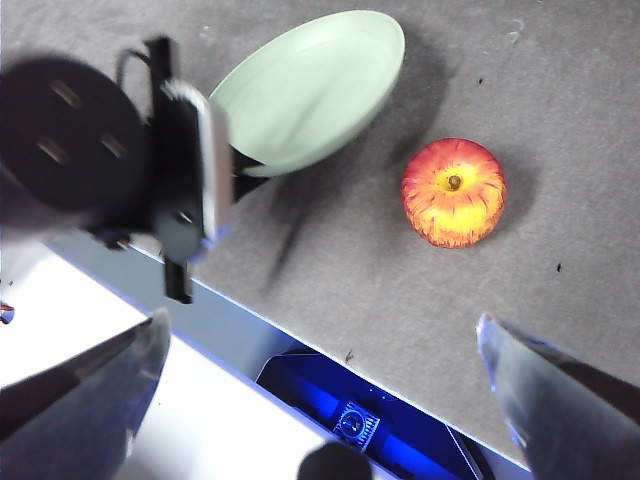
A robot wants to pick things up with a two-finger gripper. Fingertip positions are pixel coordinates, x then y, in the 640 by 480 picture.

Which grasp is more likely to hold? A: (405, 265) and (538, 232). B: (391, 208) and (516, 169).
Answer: B

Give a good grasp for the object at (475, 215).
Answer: [[393, 216], [519, 179]]

